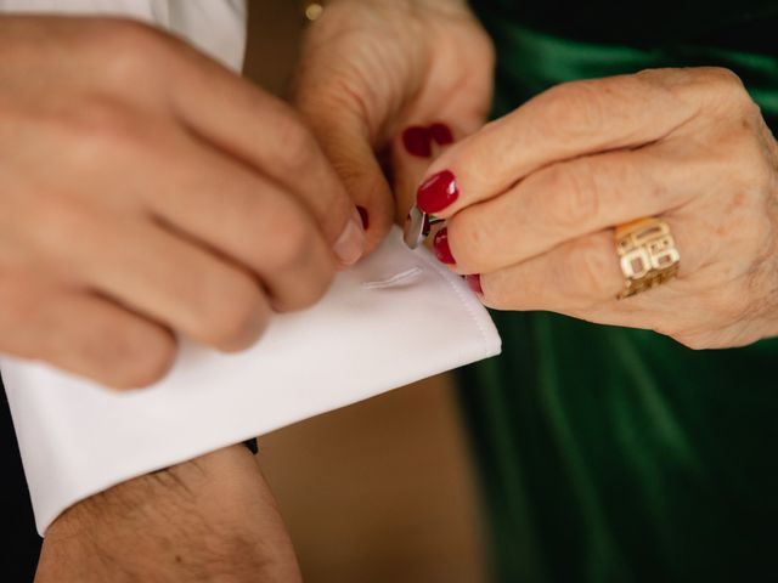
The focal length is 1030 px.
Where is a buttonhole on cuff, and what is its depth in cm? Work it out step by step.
Location: (395, 279)
Endpoints: (364, 287), (423, 271)
Span in pixels = √((423 - 364)² + (287 - 271)²) = 61 px
True span ≈ 1.7 cm
Distance = focal length · true span / span in pixels = 1030 · 1.7 / 61 = 28.7 cm
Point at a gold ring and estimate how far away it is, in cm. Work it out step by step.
Location: (646, 255)
Endpoints: (642, 290), (649, 218)
Span in pixels = √((649 - 642)² + (290 - 218)²) = 72 px
True span ≈ 1.8 cm
Distance = focal length · true span / span in pixels = 1030 · 1.8 / 72 = 25.8 cm
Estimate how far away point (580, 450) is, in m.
0.357
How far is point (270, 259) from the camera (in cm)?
20.8
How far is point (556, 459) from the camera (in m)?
0.366
